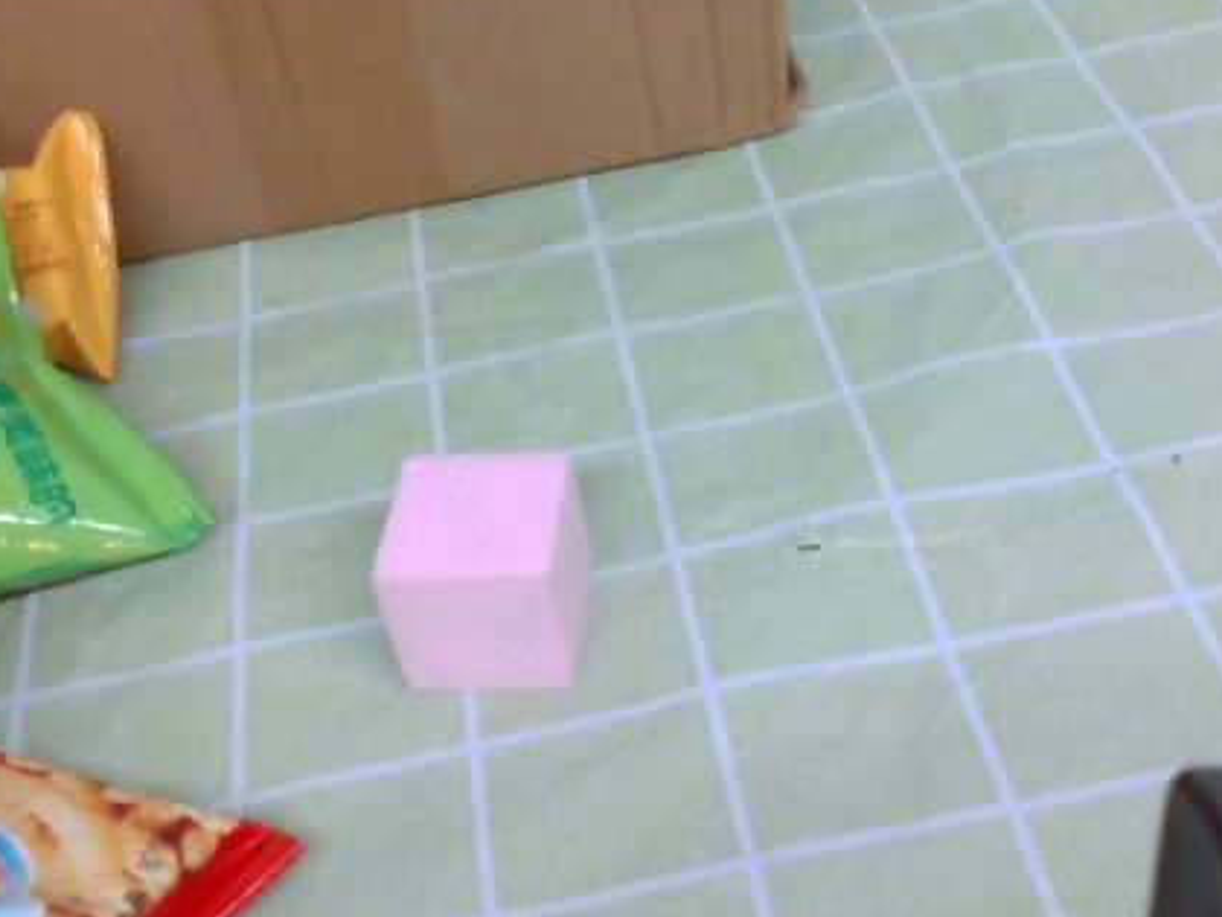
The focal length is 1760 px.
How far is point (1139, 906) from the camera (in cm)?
31.5
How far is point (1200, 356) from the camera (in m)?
0.418
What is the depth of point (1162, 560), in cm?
37.3
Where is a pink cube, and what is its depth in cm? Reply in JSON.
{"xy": [484, 569], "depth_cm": 35.2}
